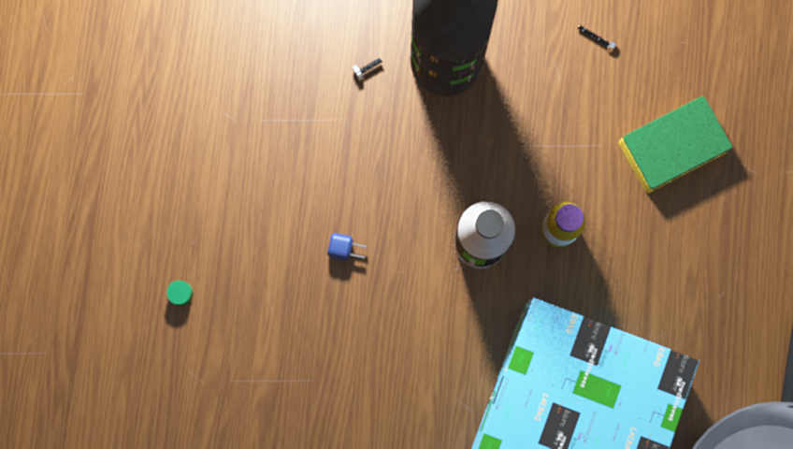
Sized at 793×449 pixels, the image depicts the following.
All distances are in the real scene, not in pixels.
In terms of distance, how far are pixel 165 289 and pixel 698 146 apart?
2.126 ft

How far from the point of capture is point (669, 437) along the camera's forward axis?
53.56 inches

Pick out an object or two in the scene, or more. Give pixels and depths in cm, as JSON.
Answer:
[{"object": "cylinder", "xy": [180, 293], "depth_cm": 146.1}, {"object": "bottle", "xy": [563, 224], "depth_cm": 140.1}]

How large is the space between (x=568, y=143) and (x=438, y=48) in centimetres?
25.8

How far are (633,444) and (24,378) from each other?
700 millimetres

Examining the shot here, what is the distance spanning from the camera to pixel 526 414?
1.36 m

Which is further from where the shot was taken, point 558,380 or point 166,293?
point 166,293

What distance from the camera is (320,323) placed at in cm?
147.7

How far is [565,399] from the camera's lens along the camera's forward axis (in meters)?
1.37

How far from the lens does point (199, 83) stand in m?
1.52

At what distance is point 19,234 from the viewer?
149.2cm

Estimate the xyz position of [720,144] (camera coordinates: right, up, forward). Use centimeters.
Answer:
(38.0, 9.4, 147.5)

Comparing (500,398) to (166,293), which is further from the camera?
(166,293)

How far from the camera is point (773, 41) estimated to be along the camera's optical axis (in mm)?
1528

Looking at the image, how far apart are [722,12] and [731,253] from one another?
29.5cm

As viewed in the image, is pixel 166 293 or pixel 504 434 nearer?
pixel 504 434

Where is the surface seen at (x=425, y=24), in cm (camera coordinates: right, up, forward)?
(3.0, 20.4, 128.6)

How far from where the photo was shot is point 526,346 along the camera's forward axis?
4.510ft
